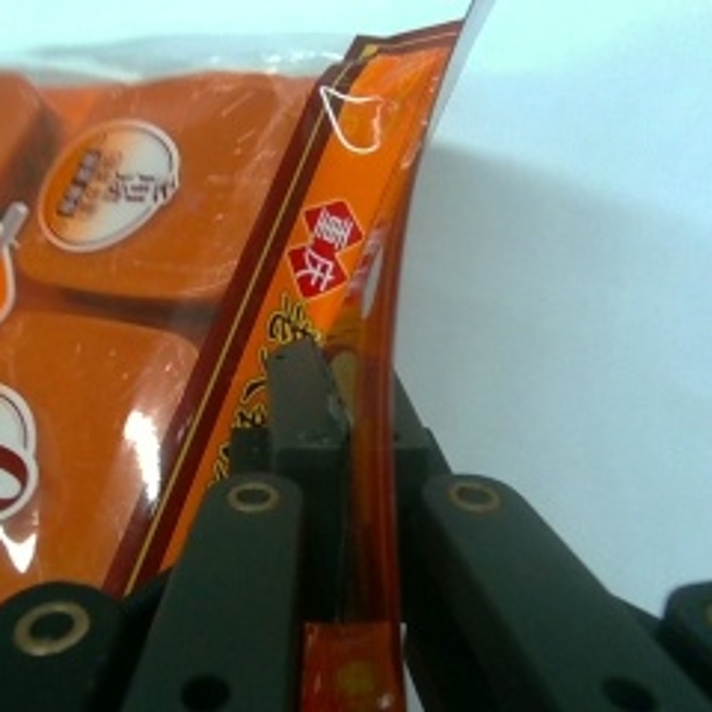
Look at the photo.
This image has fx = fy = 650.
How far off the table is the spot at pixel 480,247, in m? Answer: approx. 0.000 metres
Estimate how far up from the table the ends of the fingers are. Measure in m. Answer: approx. 0.037 metres
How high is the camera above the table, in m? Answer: approx. 0.143 metres
